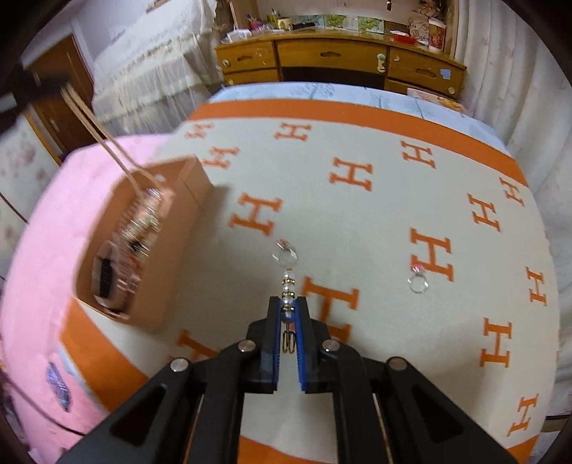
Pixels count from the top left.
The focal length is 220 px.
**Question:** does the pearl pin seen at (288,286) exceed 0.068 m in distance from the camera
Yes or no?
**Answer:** Yes

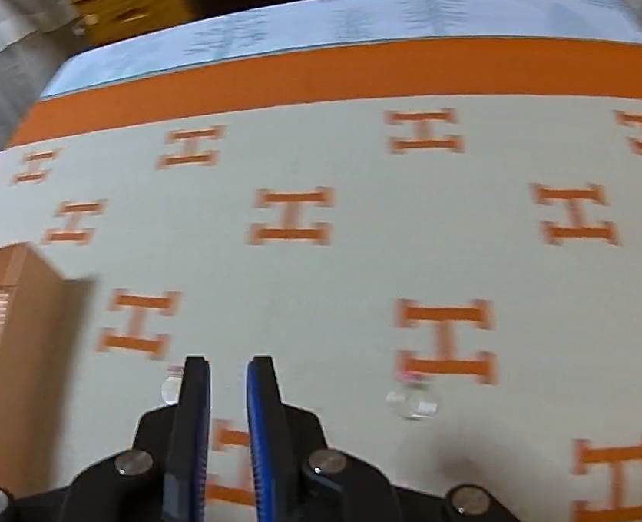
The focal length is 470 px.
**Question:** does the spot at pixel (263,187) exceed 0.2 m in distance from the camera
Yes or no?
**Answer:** Yes

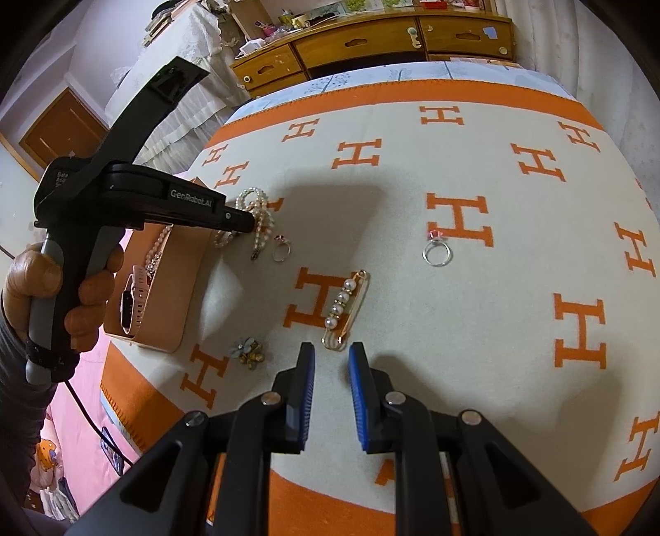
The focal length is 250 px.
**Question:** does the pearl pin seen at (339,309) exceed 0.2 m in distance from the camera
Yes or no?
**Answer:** No

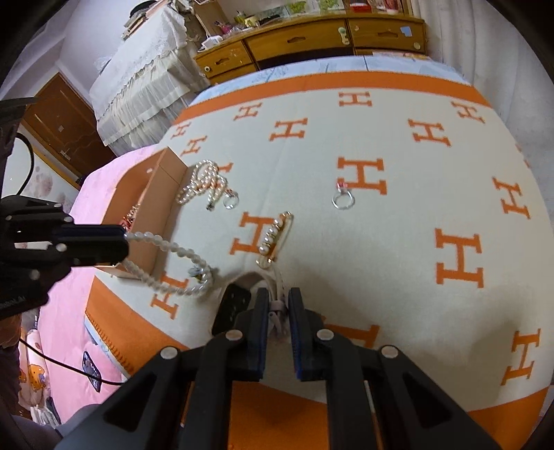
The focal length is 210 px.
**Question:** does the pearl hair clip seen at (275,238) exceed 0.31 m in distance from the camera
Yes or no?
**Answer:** No

